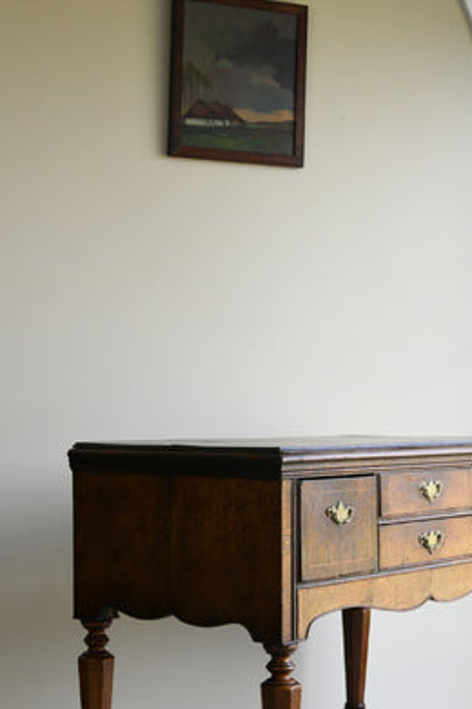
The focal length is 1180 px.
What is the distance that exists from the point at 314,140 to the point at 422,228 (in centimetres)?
45

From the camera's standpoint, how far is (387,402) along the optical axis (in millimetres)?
3718

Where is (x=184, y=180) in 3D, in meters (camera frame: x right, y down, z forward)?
(-0.15, -0.51, 3.53)

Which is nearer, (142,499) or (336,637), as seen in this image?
(142,499)

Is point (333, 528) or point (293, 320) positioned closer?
point (333, 528)

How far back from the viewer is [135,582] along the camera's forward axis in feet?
8.58

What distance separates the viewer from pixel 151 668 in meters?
3.41

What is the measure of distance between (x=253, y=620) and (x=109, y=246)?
1.42 meters

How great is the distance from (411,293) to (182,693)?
1.43 m

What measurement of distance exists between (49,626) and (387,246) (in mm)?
1560

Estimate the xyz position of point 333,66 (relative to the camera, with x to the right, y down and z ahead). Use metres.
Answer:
(0.30, -0.90, 3.73)

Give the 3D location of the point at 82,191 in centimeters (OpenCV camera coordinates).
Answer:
(-44, -46, 343)

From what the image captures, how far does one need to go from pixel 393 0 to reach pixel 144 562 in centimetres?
212

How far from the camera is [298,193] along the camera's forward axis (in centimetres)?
367

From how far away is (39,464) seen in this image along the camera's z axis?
3329 millimetres

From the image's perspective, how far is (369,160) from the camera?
148 inches

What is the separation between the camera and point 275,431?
357 centimetres

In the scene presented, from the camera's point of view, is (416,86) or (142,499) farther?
(416,86)

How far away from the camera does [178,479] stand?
2.55 meters

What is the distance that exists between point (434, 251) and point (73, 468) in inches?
62.0

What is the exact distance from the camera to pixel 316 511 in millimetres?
2439
